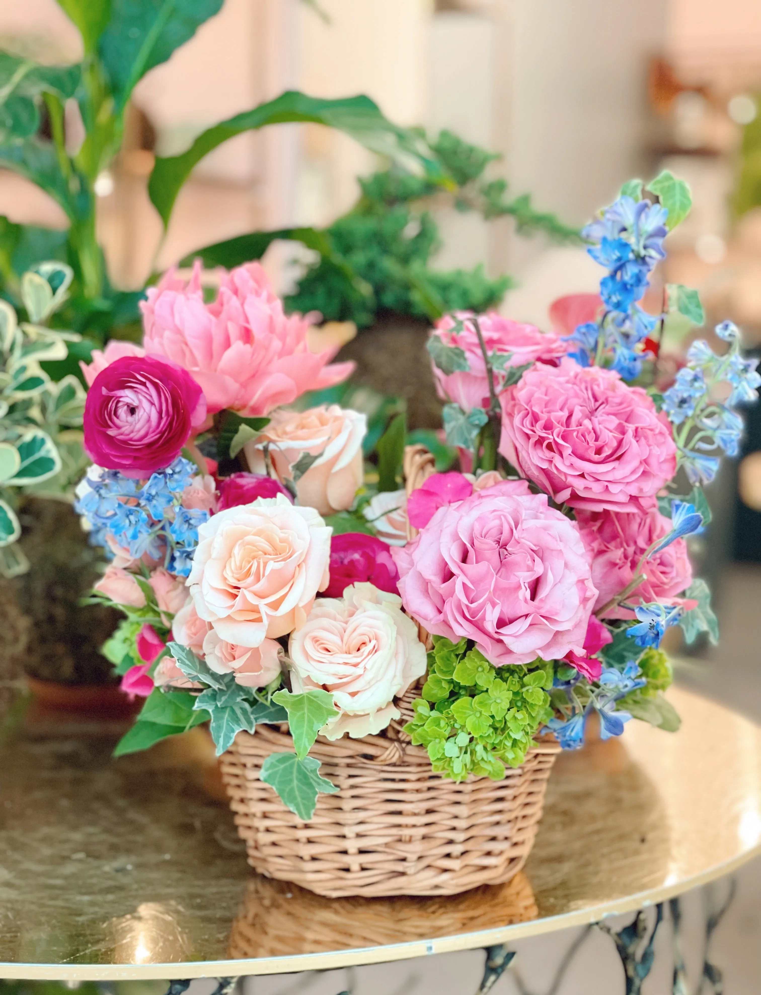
i wonder if the cream rose at <358, 658> is wider than 0.04 meters
Yes.
Which one is deeper in the image, the cream rose at <358, 658> or the green leaf at <293, 110>?
The green leaf.
Would you mind estimating how wide the dark pink rose at <501, 576> is?
0.109 meters.
